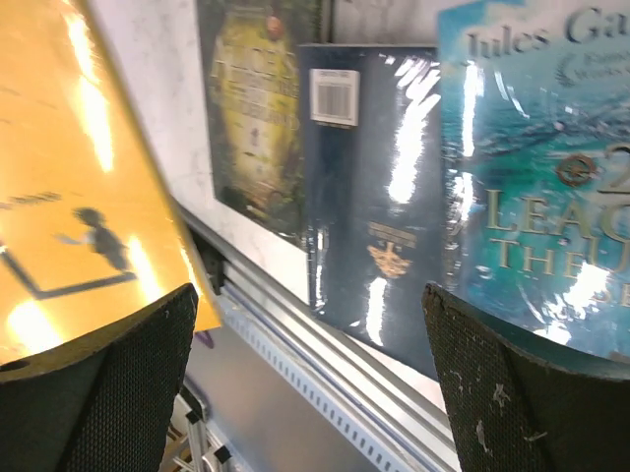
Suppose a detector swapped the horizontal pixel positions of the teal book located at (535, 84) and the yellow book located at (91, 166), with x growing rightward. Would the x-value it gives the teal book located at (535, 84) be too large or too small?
Too small
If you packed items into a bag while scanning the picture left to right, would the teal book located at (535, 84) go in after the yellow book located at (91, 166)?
Yes
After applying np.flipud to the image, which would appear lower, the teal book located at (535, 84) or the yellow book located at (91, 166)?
The teal book
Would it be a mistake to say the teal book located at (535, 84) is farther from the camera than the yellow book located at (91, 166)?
Yes
